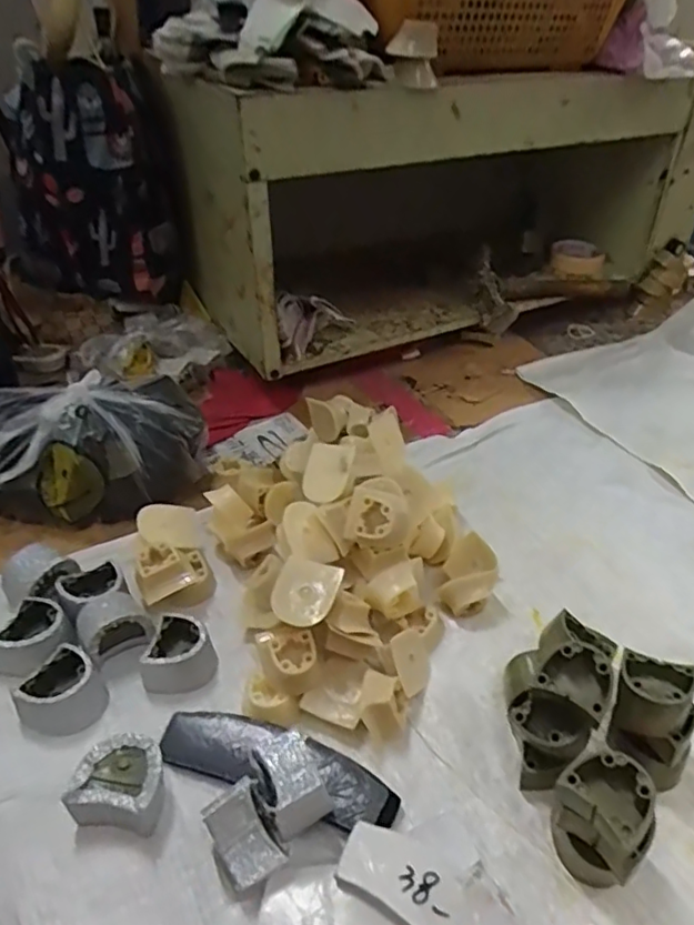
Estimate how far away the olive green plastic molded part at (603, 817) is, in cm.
35.6
